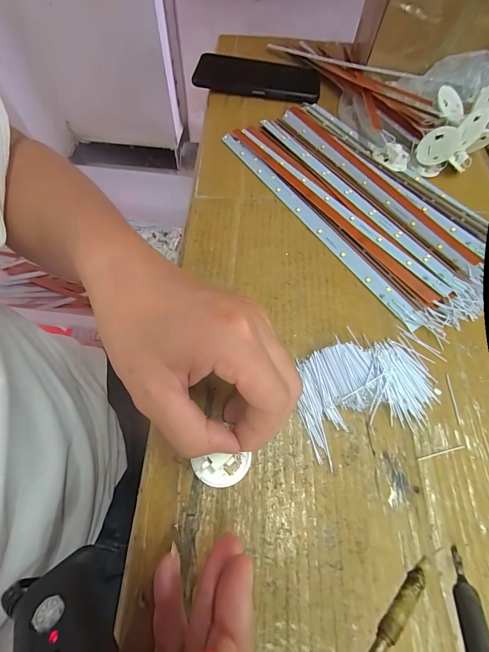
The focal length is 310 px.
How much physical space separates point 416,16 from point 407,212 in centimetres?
26.8

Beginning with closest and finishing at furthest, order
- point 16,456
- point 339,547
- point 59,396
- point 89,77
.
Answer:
point 339,547, point 16,456, point 59,396, point 89,77

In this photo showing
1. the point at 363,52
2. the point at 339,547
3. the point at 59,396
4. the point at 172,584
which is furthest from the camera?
the point at 363,52

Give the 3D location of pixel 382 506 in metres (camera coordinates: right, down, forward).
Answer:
(0.087, 0.114, 0.198)

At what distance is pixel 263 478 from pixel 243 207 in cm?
24.6

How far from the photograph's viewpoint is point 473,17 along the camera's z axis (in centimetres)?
36.9

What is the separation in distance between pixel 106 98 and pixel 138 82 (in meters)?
0.18

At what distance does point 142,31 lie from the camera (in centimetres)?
97.1

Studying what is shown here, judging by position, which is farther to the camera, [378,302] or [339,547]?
[378,302]

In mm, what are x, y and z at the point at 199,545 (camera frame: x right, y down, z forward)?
(-26, 128, 183)

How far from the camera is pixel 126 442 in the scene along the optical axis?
358 millimetres

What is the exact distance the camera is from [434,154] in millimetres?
332

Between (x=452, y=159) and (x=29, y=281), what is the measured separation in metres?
0.71

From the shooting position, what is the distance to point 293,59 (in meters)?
0.45

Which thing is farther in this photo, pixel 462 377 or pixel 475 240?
pixel 475 240

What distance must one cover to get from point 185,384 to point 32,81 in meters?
1.61

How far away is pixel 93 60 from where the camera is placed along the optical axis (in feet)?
3.69

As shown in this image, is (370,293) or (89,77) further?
(89,77)

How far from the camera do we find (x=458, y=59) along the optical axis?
39.2cm

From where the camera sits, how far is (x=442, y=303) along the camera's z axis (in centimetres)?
25.9

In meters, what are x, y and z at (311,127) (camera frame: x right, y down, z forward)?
(0.079, -0.233, 0.368)

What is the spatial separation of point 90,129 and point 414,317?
65.63 inches

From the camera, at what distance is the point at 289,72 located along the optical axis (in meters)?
0.44
